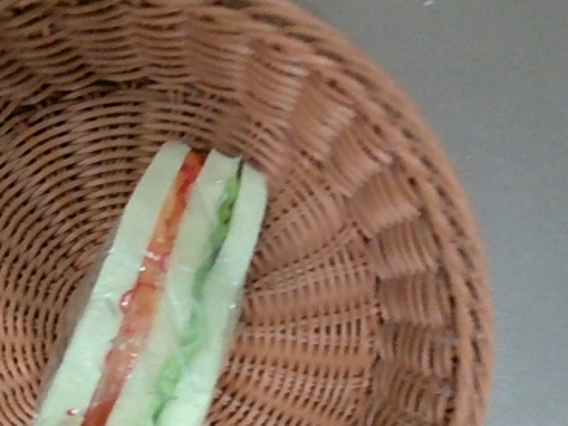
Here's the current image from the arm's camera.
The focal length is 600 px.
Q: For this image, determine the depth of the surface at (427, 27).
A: 0.272 m
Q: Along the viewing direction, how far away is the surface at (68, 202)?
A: 0.264 m
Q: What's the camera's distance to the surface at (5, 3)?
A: 0.210 m
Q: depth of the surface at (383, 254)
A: 0.260 m
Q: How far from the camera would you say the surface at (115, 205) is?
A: 0.267 m
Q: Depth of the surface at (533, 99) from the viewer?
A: 0.275 m
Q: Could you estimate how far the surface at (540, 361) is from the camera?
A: 0.287 m
